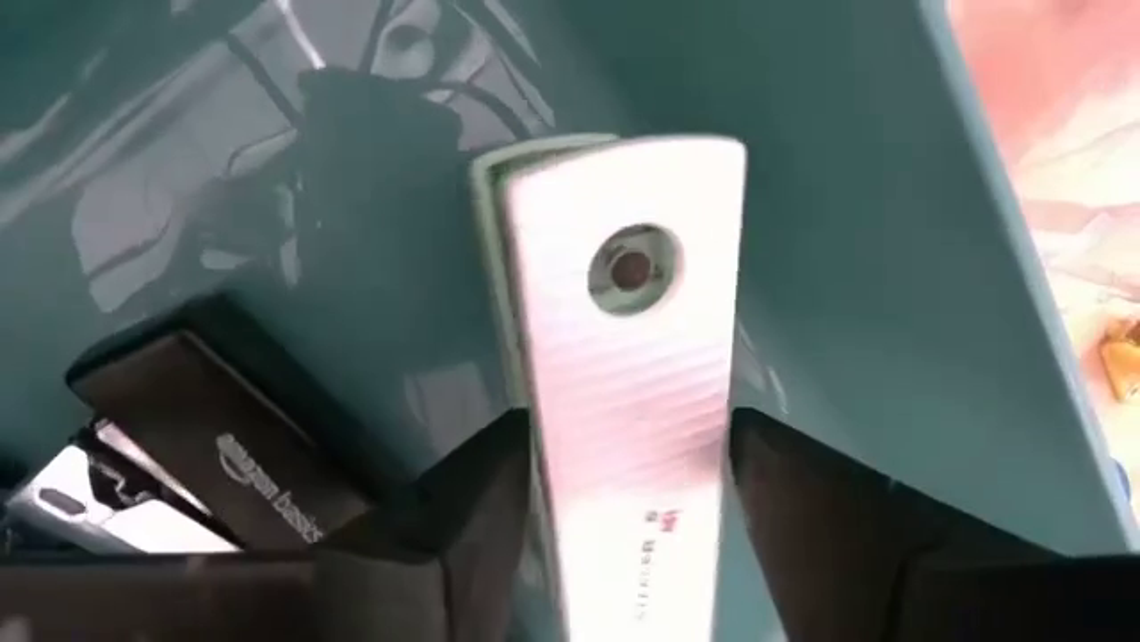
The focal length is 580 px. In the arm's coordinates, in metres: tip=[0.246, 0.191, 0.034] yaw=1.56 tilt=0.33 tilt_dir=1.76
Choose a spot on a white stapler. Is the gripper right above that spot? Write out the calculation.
White stapler: pixel (624, 339)
Spot straight below the gripper: (627, 427)
Offset right in the picture ~ -0.007 m
Offset up in the picture ~ 0.023 m
Picture right, in the arm's axes = (cos(yaw), sin(yaw)) = (cos(1.56), sin(1.56)) = (0.011, 1.000)
Picture up, in the arm's axes = (-sin(yaw), cos(yaw)) = (-1.000, 0.011)
Move = offset right * picture right + offset up * picture up = -0.007 * (0.011, 1.000) + 0.023 * (-1.000, 0.011) = (-0.023, -0.007) m
New position = tip + move = (0.246, 0.191) + (-0.023, -0.007) = (0.223, 0.184) m
Length of the move = sqrt((-0.023)**2 + (-0.007)**2) = 0.024 m
Lined up (within 0.02 m)? 0.024 >= 0.02, so no
